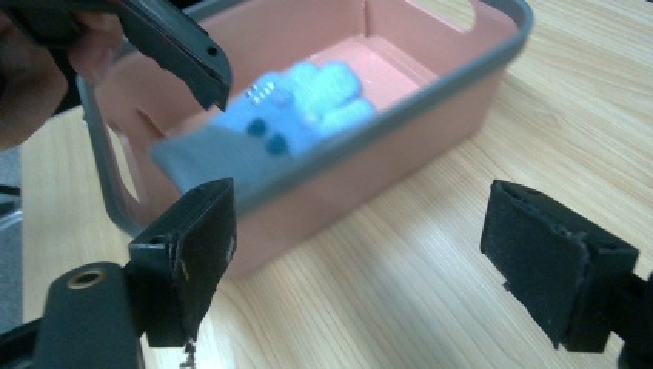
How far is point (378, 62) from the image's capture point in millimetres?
328

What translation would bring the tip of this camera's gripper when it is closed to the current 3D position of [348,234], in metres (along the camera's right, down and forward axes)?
(0.007, 0.029, 0.121)

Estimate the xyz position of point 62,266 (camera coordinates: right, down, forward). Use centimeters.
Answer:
(-20.0, 6.3, 25.2)

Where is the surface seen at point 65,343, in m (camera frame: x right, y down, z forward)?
(-0.036, 0.022, 0.046)

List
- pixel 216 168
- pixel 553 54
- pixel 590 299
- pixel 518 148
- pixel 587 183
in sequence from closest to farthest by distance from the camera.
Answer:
pixel 590 299 → pixel 216 168 → pixel 587 183 → pixel 518 148 → pixel 553 54

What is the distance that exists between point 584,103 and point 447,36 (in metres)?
0.123

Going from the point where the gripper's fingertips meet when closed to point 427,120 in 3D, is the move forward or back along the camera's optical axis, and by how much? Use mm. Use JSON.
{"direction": "forward", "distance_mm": 90}

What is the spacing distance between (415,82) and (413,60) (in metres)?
0.029

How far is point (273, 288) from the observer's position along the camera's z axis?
0.220m

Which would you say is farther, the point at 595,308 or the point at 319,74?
the point at 319,74

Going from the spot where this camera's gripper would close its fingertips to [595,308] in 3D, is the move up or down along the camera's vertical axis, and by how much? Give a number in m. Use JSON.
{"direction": "down", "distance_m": 0.017}

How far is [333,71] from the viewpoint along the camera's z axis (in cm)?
23.7

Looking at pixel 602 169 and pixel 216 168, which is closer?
pixel 216 168

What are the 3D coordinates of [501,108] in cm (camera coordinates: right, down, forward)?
(14.6, -6.3, 27.8)

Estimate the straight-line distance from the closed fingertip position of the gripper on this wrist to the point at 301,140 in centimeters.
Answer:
10.7

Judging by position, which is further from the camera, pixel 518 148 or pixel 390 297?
pixel 518 148

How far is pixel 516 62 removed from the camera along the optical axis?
0.305m

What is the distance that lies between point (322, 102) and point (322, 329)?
0.479ft

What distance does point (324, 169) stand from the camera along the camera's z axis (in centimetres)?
17.1

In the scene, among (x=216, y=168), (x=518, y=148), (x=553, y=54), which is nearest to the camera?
(x=216, y=168)

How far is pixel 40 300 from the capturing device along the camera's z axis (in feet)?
0.779

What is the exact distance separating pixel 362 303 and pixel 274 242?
66mm

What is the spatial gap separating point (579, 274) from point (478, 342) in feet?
0.481

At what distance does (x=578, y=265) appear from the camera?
0.062m

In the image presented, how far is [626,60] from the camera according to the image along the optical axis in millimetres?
287

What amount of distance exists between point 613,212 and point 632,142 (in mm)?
67

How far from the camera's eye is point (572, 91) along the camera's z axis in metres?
0.276
